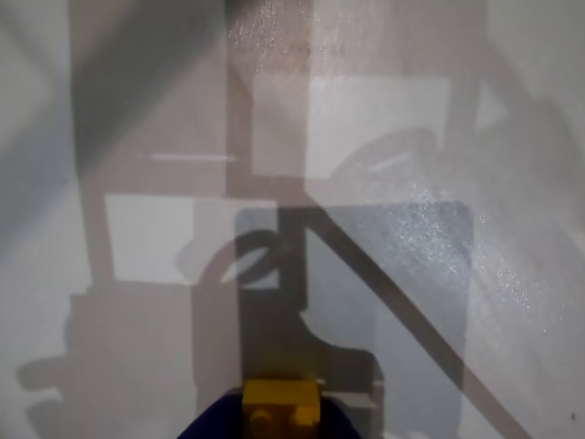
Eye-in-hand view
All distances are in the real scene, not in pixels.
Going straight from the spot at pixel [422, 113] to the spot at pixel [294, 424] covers 73 mm.
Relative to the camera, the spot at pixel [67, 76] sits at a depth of 80 mm.
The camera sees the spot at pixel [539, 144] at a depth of 70 mm.
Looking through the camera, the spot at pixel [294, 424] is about 80 mm away.
